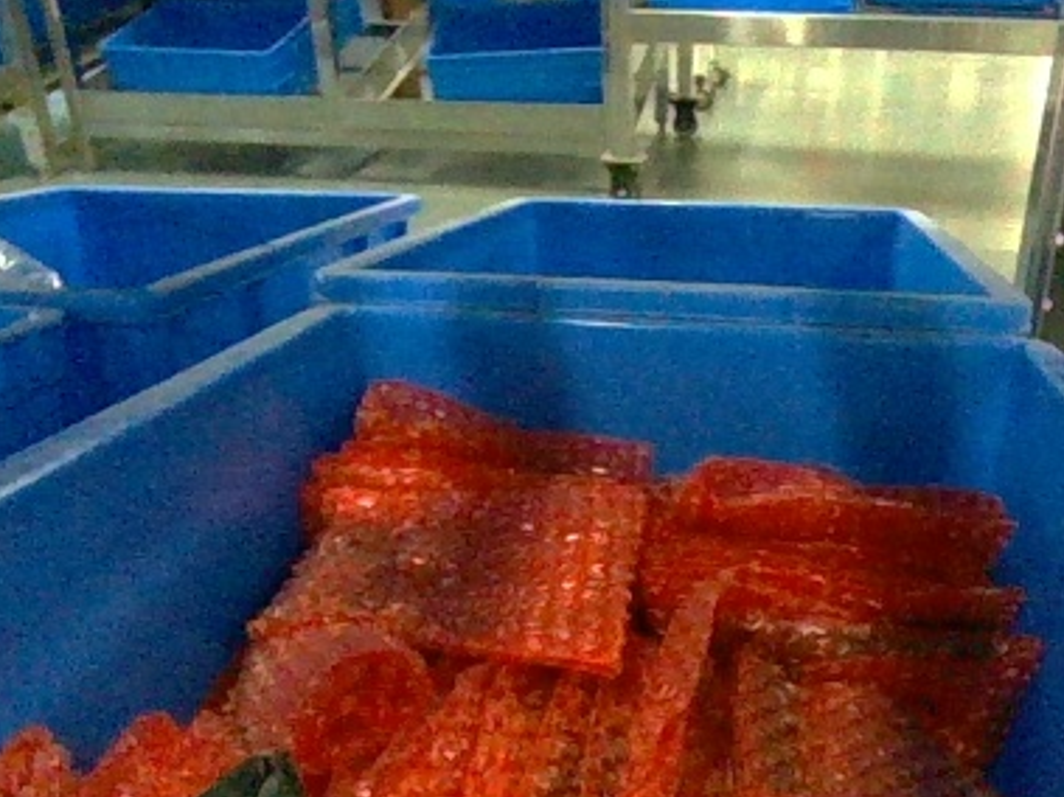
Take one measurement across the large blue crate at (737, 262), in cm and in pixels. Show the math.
True size ~ 34.8 cm
Endpoints: (384, 249), (996, 272)
Size in the image = sqrt((996 - 384)**2 + (272 - 249)**2) = 612 px
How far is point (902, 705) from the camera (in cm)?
42.8
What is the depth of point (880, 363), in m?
0.53
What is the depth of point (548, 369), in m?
0.54
